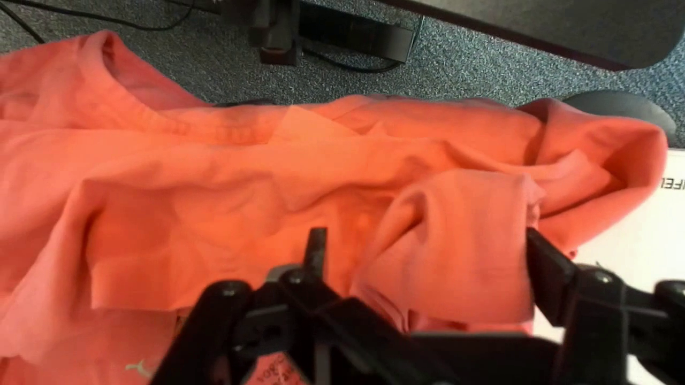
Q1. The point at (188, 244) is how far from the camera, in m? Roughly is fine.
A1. 0.21 m

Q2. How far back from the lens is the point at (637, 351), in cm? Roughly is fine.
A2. 11 cm

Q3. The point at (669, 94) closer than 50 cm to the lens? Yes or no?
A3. No

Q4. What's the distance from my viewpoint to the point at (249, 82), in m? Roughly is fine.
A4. 0.98 m

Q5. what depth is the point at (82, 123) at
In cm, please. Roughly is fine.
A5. 22 cm

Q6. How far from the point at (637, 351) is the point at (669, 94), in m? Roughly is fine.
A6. 1.27 m

